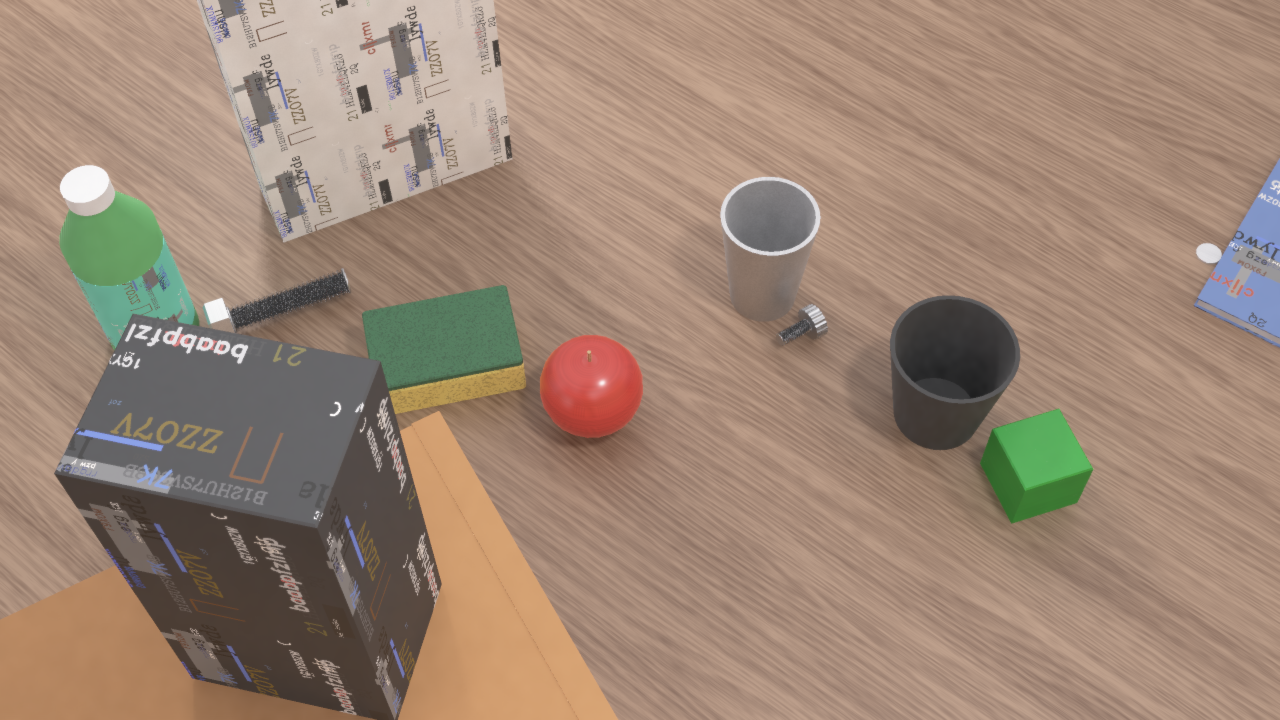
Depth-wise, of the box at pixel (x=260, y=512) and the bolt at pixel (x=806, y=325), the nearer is the box.
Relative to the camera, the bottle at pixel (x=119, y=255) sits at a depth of 99.5 cm.
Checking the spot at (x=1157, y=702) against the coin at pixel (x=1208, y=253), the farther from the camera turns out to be the coin at pixel (x=1208, y=253).
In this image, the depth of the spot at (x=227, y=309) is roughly 108.8 cm.
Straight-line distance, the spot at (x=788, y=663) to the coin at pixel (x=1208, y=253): 44.9 cm.
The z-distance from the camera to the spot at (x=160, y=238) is 102.3 cm.
